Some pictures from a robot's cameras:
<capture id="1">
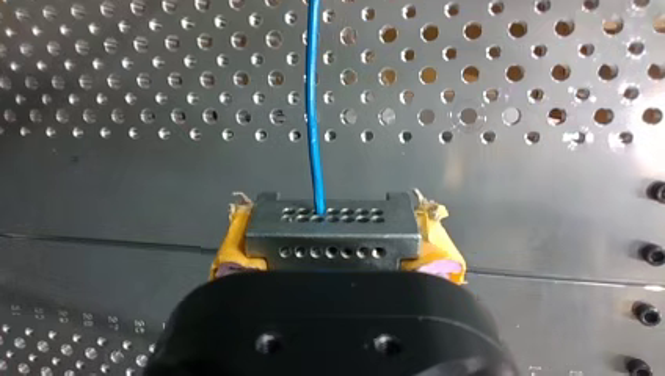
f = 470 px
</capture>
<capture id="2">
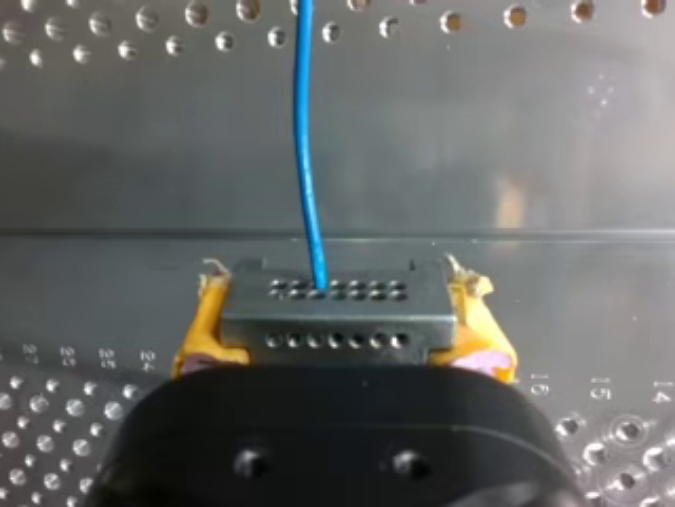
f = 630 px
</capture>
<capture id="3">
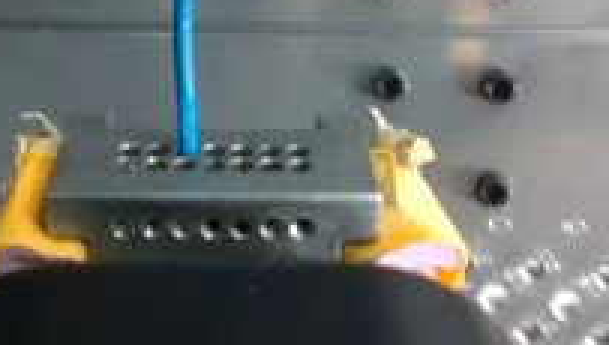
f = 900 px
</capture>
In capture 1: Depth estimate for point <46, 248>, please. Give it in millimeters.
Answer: 313 millimeters.
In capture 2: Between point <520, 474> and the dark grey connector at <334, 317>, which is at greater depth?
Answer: The dark grey connector at <334, 317>.
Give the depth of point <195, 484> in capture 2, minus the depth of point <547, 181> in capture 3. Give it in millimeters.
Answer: -198 millimeters.
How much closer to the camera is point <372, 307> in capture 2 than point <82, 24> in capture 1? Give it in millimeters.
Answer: 156 millimeters.
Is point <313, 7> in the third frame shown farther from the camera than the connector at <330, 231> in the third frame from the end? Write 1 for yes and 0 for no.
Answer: 1
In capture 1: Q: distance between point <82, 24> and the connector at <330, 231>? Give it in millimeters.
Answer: 239 millimeters.
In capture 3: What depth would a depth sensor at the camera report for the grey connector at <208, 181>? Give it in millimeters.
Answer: 118 millimeters.
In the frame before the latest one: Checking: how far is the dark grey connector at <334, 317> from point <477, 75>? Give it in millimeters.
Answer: 127 millimeters.
